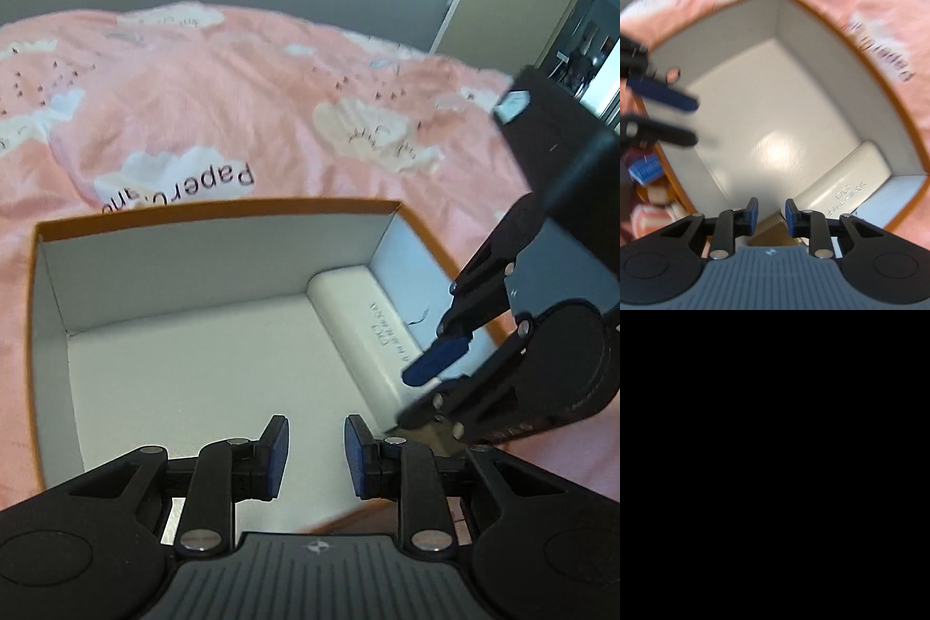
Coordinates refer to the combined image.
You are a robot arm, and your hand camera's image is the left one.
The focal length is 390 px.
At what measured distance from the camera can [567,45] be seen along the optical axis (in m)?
2.98

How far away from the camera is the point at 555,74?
130.01 inches

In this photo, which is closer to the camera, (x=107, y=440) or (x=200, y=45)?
(x=107, y=440)

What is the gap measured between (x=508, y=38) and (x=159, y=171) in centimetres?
231.2

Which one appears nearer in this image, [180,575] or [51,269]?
[180,575]

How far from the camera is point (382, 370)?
0.33 m

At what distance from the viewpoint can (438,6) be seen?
1522 mm

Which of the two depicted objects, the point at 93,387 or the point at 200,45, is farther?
the point at 200,45

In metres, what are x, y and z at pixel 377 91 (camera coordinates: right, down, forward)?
(0.114, -0.375, 0.592)

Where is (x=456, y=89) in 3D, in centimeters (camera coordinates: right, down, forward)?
(38.6, -59.5, 88.2)

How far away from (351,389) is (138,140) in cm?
33.3

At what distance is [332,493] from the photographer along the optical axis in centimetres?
27.1

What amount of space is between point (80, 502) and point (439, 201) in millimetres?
495

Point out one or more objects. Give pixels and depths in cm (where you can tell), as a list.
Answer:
- white glasses case [369, 328]
- orange box [210, 211]: 27.0 cm
- pink cloud-print bedspread [190, 100]: 38.9 cm

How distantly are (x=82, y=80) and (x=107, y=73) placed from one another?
0.166 ft

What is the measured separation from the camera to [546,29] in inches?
62.32

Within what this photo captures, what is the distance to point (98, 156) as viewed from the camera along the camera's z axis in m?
0.35

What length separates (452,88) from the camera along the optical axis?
2.873ft
